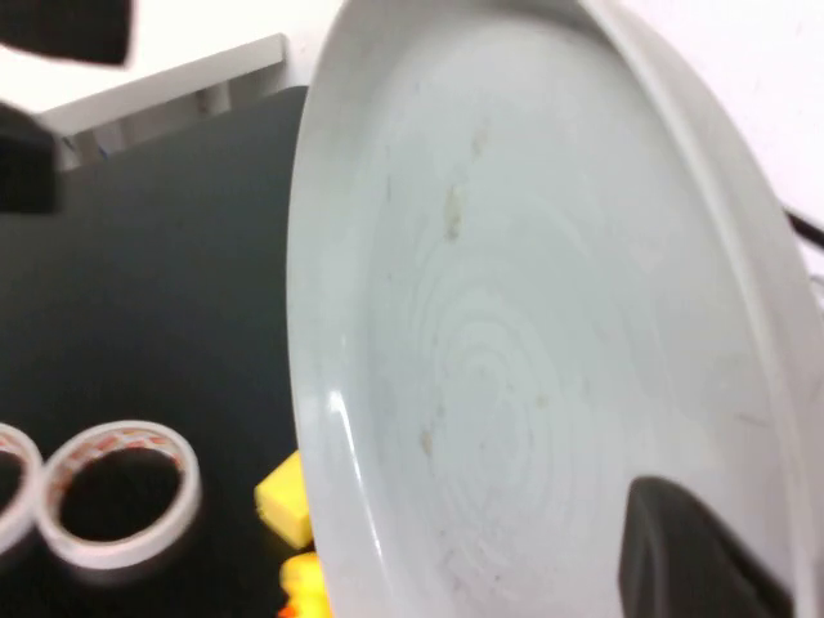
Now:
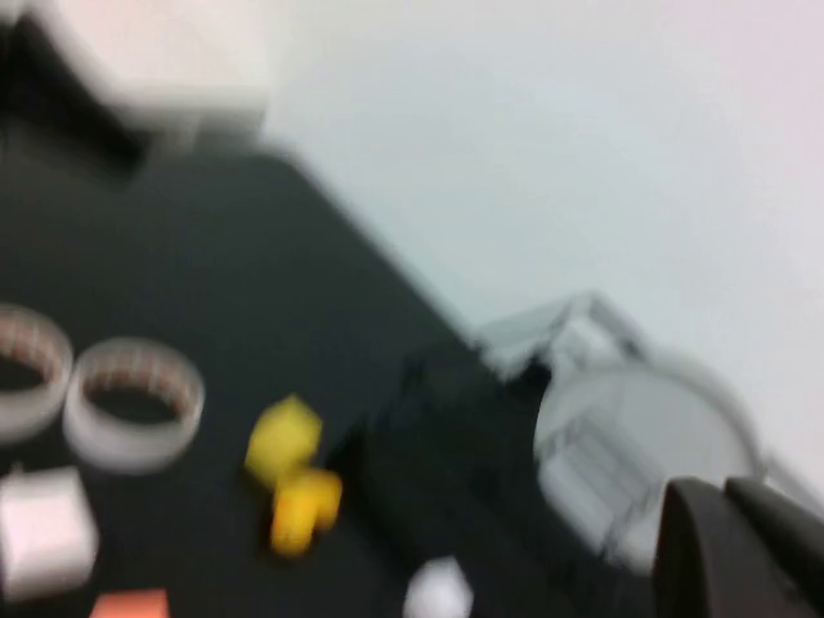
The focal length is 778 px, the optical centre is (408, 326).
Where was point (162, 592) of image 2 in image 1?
out of view
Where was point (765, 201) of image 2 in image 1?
out of view
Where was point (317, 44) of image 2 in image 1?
out of view
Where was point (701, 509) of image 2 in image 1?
on the gripper
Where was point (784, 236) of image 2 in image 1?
out of view
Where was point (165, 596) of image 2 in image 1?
out of view
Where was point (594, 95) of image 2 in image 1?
out of view
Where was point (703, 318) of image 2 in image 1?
out of view
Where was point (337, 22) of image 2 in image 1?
out of view
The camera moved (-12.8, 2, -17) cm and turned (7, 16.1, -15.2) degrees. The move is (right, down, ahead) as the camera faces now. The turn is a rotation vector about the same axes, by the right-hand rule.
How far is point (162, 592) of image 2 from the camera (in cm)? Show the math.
In image 1: out of view, so can't triangulate
Depth ≈ 48.1 cm
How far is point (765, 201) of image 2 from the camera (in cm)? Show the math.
In image 1: out of view, so can't triangulate
Depth ≈ 67.7 cm
